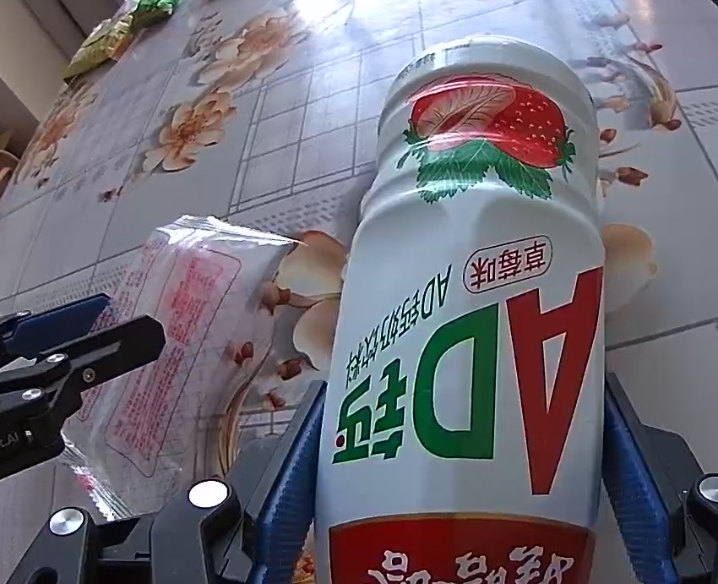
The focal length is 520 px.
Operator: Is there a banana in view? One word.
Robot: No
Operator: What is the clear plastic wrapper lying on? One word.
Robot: Table
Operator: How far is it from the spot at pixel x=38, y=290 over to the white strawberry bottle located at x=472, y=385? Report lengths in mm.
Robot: 315 millimeters
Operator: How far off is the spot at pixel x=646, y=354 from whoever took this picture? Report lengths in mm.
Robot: 128 millimeters
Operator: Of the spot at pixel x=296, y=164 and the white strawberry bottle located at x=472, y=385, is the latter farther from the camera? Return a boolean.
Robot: false
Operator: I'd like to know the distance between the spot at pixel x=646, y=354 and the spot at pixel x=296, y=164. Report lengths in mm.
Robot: 171 millimeters
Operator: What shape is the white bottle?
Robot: Roughly cylindrical
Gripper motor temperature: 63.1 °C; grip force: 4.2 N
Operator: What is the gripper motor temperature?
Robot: 63.1 °C
